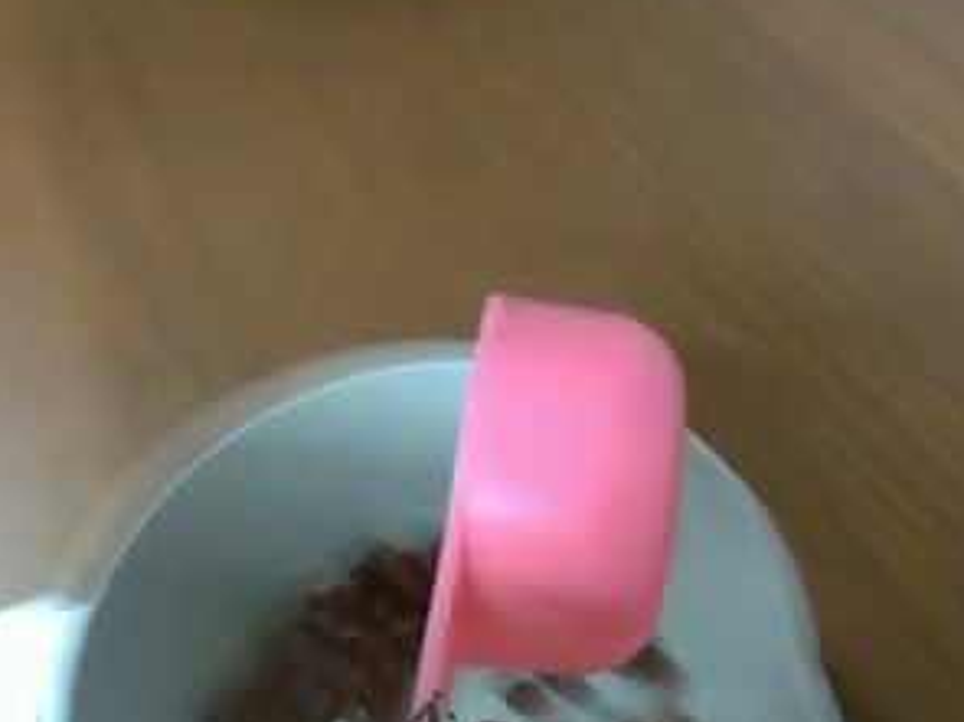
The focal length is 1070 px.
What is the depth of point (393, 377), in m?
0.20
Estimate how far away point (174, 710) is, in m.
0.19
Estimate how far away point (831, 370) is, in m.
0.30
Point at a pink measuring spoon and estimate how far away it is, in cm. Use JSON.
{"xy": [573, 416], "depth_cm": 11.5}
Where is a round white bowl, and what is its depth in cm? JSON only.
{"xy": [312, 472], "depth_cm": 21.2}
